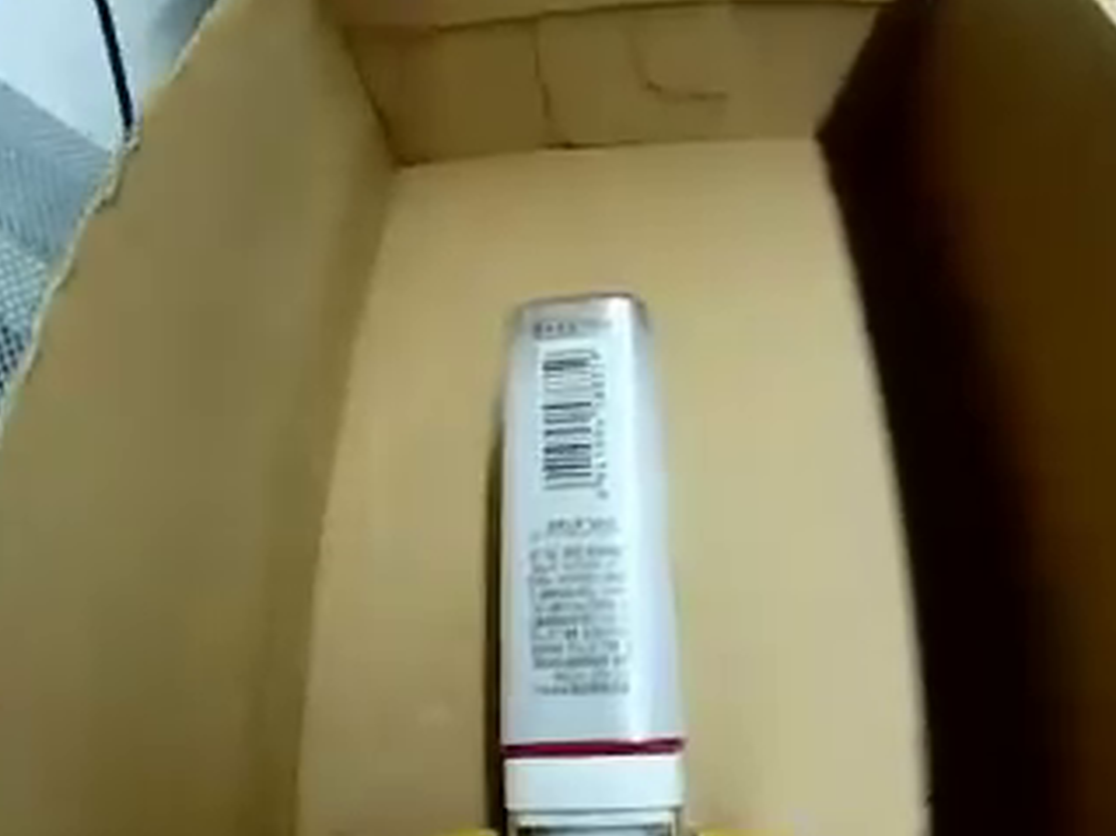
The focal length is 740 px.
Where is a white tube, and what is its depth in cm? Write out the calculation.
Location: (585, 547)
Edge pixels: (501, 652), (676, 644)
Size in pixels = sqrt((676 - 501)^2 + (652 - 644)^2) = 175 px
True size ≈ 2.7 cm
Depth = focal length * true size / size in pixels = 740 * 2.7 / 175 = 11.4 cm
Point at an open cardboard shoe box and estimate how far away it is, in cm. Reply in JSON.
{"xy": [173, 599], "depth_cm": 10.1}
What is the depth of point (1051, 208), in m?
0.10
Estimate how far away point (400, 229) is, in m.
0.18
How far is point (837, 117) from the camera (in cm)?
17.4
